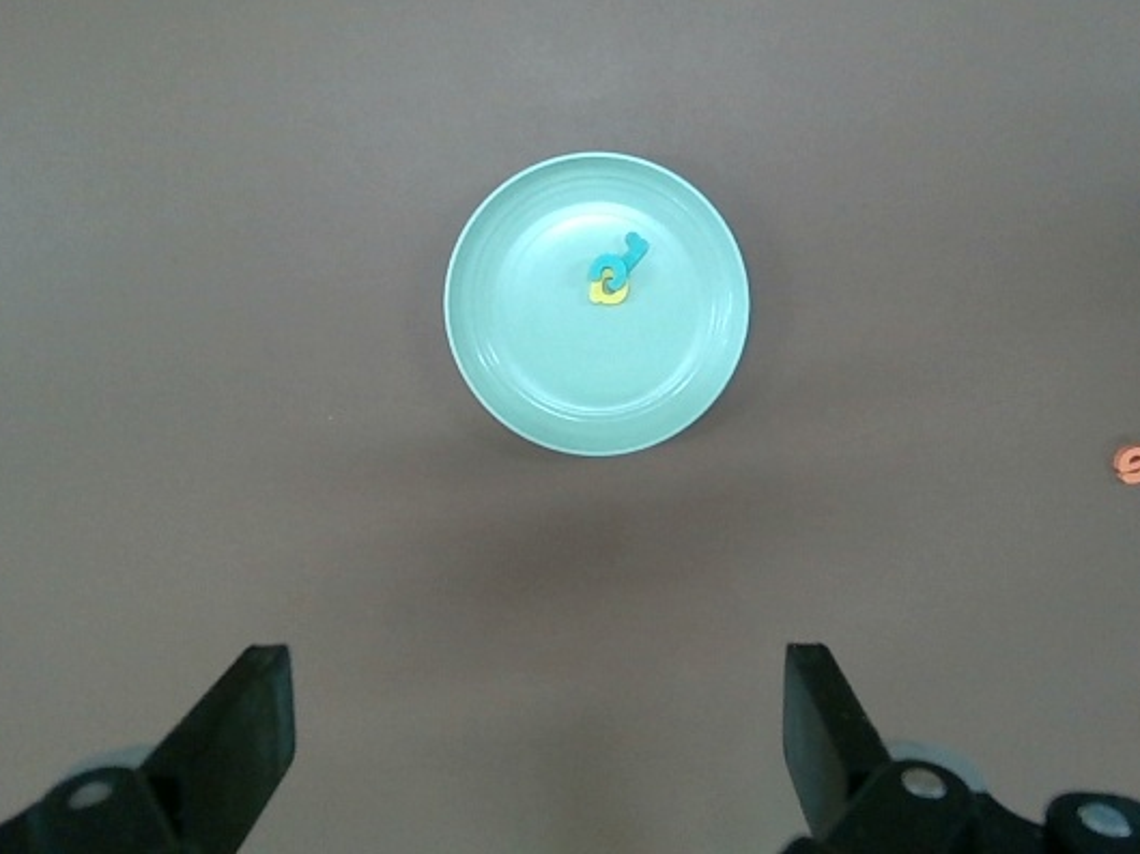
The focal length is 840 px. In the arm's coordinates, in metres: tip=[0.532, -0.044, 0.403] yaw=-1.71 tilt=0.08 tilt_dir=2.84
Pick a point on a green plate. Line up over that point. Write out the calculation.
Green plate: pixel (523, 338)
Spot straight below the gripper: (586, 338)
Gap right in the image ≈ -0.042 m
Gap up in the image ≈ 0.001 m
Image right, in the arm's axes = (cos(yaw), sin(yaw)) = (cos(-1.71), sin(-1.71)) = (-0.139, -0.990)
Image up, in the arm's axes = (-sin(yaw), cos(yaw)) = (0.990, -0.139)
Move = gap right × image right + gap up × image up = -0.042 × (-0.139, -0.990) + 0.001 × (0.990, -0.139) = (0.007, 0.041) m
Goal = tip + move = (0.532, -0.044) + (0.007, 0.041) = (0.539, -0.003) m
Distance to move = √(0.007² + 0.041²) = 0.042 m
Lined up already (within 0.02 m)? 0.042 ≥ 0.02, so no
